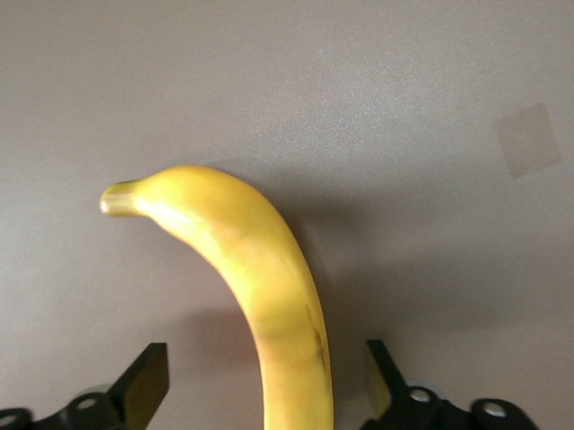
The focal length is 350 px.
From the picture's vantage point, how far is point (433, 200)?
170 millimetres

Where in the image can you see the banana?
[269,279]

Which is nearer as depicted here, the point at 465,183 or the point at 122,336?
the point at 465,183

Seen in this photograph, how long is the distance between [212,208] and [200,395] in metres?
0.12

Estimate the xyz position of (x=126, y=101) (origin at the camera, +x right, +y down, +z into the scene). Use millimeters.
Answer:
(-84, -60, 177)

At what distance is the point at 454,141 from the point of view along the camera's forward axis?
16.4 centimetres

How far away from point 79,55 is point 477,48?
0.634 feet

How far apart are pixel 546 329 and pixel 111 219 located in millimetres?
234

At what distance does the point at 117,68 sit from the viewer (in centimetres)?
17.5

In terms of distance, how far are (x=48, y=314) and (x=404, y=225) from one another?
0.688 feet

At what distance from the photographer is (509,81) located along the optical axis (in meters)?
0.16

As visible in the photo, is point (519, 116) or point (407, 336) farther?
point (407, 336)

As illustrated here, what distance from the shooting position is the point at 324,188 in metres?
0.17

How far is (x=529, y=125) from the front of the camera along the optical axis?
159 mm

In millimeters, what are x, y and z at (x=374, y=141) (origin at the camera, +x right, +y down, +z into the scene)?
(41, -38, 168)

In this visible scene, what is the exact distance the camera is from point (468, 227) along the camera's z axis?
0.558 feet

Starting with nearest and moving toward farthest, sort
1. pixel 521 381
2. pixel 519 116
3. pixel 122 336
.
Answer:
pixel 519 116, pixel 521 381, pixel 122 336

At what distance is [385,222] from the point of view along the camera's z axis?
0.17 metres
